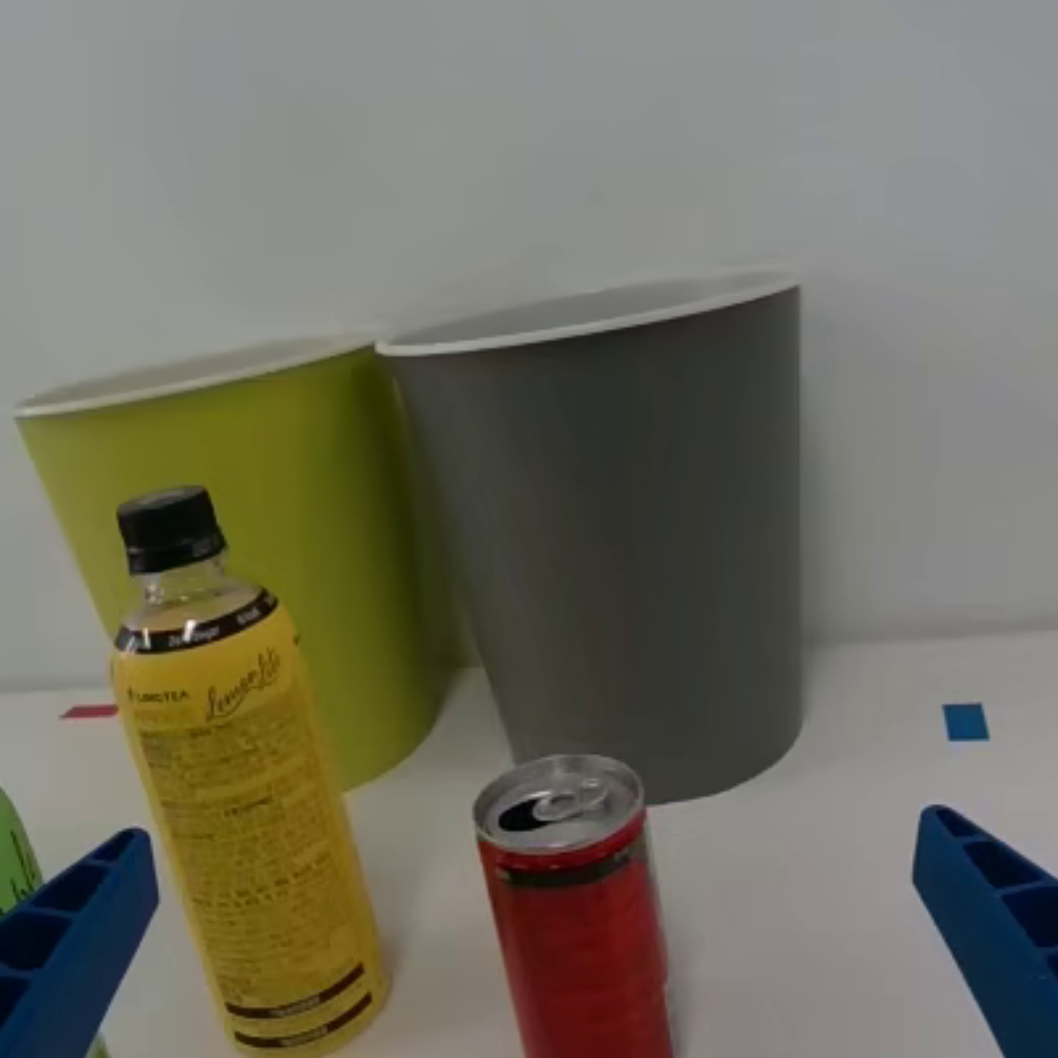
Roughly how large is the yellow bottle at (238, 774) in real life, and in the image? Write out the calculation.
Real size: about 20.7 cm
Edges: (149, 493), (327, 1052)
Size in pixels = sqrt((327 - 149)^2 + (1052 - 493)^2) = 587 px
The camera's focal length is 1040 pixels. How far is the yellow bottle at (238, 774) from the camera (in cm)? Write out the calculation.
Depth = focal length * real size / size in pixels = 1040 * 20.7 / 587 = 36.7 cm
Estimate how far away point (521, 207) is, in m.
0.585
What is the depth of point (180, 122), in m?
0.611
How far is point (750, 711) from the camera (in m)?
0.487
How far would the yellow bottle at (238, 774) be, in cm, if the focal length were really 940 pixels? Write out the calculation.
Depth = focal length * real size / size in pixels = 940 * 20.7 / 587 = 33.1 cm
